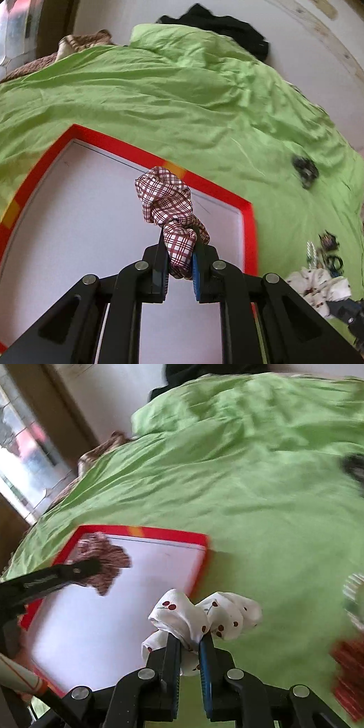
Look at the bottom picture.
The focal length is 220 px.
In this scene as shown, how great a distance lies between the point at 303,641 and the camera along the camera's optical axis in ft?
0.567

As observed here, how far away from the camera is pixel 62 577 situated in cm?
15.9

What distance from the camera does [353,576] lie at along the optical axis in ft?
0.635

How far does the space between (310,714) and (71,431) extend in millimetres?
1302

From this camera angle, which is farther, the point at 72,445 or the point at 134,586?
the point at 72,445

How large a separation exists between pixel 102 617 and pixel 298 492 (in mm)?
353

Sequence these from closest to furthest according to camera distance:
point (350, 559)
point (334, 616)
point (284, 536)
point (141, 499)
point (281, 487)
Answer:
point (334, 616) < point (350, 559) < point (284, 536) < point (281, 487) < point (141, 499)

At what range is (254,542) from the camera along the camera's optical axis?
275mm

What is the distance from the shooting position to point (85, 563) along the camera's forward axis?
213mm

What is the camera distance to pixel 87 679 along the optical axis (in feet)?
0.667

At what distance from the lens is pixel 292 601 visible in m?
0.205

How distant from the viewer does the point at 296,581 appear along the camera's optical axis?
21.7 cm

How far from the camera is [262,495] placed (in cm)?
32.8

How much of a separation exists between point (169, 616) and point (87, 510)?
0.413 metres

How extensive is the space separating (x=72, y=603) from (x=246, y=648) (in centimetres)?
25.8

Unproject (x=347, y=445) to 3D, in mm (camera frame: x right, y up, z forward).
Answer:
(333, 223, 305)

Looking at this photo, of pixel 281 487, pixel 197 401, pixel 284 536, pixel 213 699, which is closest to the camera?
pixel 213 699

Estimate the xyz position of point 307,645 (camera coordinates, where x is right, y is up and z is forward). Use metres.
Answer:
(0.127, -0.095, 0.169)

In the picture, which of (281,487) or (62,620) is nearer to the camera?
(62,620)

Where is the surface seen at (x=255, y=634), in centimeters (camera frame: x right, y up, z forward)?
(7.6, -8.9, 19.6)

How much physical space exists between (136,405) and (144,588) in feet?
3.138

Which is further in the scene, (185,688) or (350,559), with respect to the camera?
(350,559)

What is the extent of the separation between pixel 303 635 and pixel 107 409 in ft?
3.981
